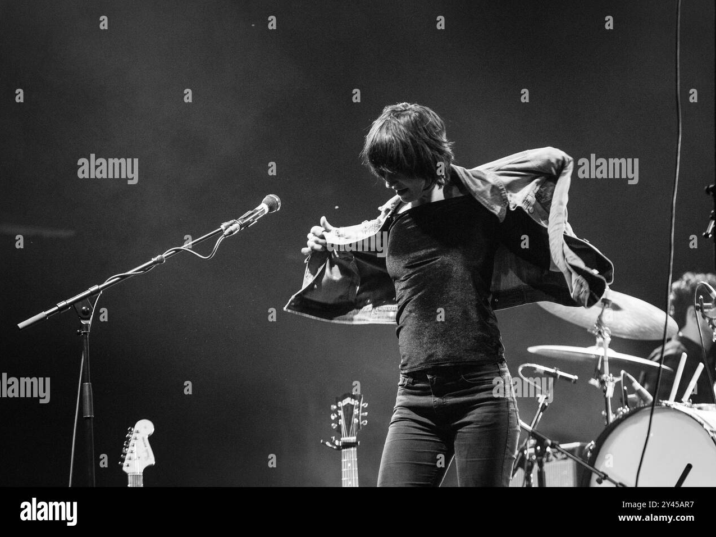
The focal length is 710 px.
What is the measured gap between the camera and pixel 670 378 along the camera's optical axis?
10.7ft

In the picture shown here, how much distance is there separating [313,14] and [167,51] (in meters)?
0.72

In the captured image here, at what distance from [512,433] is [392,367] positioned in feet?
3.81

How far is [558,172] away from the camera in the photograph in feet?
8.94

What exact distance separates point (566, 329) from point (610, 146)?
87cm

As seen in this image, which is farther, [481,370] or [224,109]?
[224,109]

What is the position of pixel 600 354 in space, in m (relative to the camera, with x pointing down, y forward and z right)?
(0.40, 3.27, 1.12)

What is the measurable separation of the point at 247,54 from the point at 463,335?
1.89 metres

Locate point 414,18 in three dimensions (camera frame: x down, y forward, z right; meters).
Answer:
(-1.20, 3.38, 0.27)

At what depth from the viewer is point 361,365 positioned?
11.0ft

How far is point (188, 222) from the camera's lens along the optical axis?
11.1ft

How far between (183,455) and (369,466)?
0.86m

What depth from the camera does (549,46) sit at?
130 inches

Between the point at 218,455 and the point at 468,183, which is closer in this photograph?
the point at 468,183

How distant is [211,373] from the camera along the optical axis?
3351 mm

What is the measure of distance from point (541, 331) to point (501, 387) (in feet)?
3.94

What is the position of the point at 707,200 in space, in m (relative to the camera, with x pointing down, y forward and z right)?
(-0.31, 3.24, 1.60)

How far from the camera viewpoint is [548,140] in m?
3.29

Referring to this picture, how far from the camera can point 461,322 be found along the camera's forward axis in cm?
228

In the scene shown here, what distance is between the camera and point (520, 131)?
3.31 metres

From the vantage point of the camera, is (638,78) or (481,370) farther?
(638,78)
